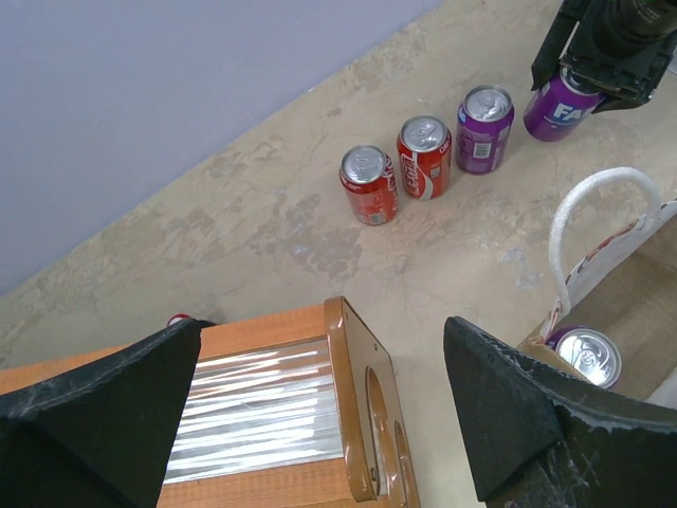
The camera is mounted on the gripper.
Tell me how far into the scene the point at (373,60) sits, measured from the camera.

68.0 cm

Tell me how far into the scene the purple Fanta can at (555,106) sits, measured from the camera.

45.1 cm

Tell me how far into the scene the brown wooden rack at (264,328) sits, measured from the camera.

24.7 cm

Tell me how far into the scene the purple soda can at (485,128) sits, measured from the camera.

47.4 cm

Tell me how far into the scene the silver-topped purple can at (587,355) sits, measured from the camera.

36.6 cm

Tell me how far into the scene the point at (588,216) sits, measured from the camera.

52.1 cm

